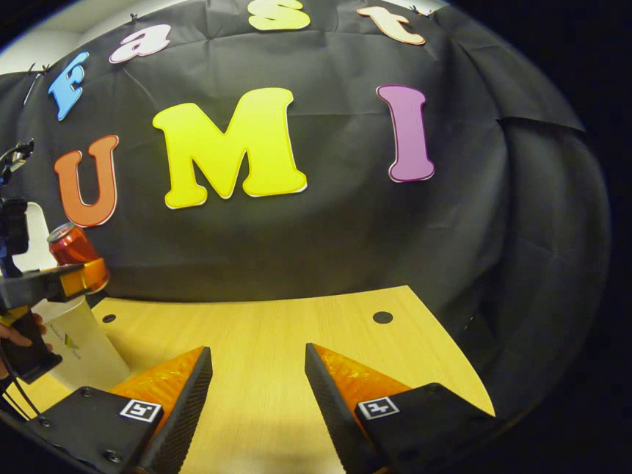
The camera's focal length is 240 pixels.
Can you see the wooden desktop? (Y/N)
Y
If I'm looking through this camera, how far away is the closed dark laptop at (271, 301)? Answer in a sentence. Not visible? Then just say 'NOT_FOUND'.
NOT_FOUND
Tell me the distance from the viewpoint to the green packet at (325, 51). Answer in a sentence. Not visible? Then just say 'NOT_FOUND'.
NOT_FOUND
